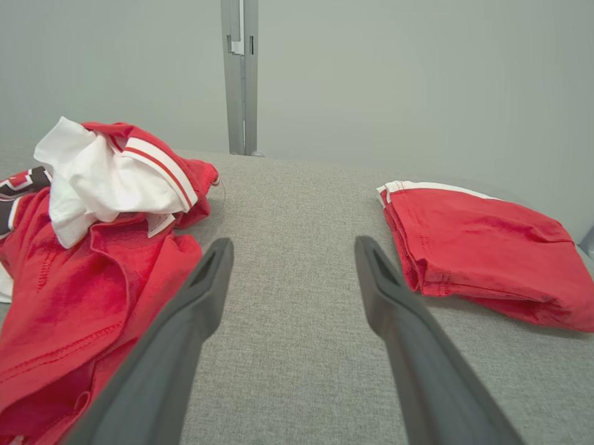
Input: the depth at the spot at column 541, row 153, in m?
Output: 0.686 m
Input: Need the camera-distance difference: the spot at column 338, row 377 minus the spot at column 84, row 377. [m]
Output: 0.046 m
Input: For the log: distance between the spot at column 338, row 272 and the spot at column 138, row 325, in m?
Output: 0.158 m
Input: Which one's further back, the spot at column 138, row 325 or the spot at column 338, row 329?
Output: the spot at column 338, row 329
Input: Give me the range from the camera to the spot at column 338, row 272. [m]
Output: 0.265 m
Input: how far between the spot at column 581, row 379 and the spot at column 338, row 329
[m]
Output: 0.176 m
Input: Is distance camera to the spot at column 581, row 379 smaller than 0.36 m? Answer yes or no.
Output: yes
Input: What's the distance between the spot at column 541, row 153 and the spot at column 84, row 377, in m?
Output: 0.873 m
